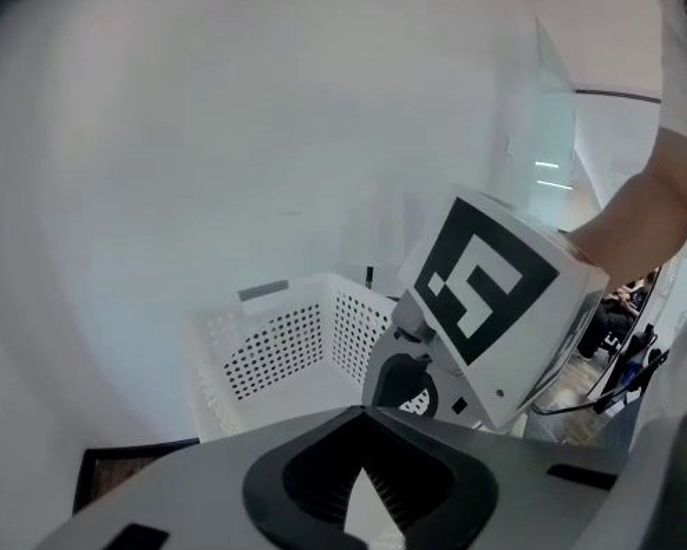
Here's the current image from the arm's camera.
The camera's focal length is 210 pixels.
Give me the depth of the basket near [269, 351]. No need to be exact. From the look of it, the basket near [269, 351] is 34 cm from the camera.
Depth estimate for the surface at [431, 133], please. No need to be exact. Along the camera's viewing axis, the surface at [431, 133] is 66 cm out.
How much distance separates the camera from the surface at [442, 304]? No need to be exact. The distance from the camera to the surface at [442, 304] comes out to 9 cm.
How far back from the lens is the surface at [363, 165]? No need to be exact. The distance from the camera to the surface at [363, 165] is 62 cm.
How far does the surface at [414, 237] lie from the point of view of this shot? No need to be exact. The estimated depth of the surface at [414, 237] from the camera is 78 cm.
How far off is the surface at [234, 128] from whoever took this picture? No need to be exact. From the viewpoint of this photo, the surface at [234, 128] is 46 cm away.
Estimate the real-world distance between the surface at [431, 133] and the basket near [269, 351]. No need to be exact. Going straight from the surface at [431, 133] to the basket near [269, 351] covers 84 cm.
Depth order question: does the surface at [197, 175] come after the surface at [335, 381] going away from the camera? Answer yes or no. Yes
